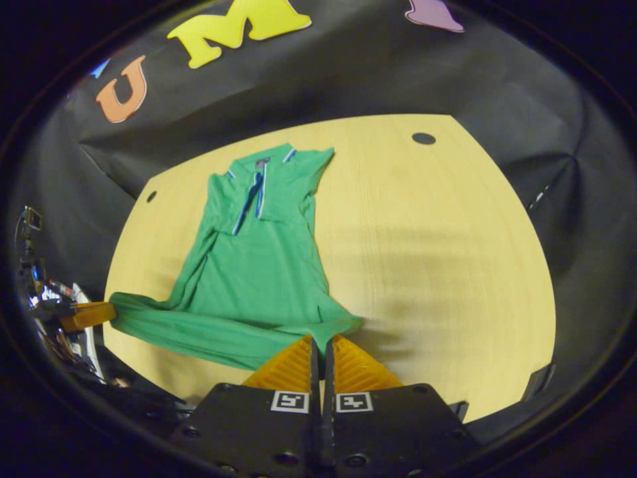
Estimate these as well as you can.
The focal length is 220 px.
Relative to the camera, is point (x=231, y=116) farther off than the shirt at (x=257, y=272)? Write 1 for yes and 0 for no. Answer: 1
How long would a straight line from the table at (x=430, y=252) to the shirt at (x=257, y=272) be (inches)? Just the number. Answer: 9.7
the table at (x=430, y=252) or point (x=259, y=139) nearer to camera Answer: table at (x=430, y=252)
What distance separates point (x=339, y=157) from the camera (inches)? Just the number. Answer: 16.0
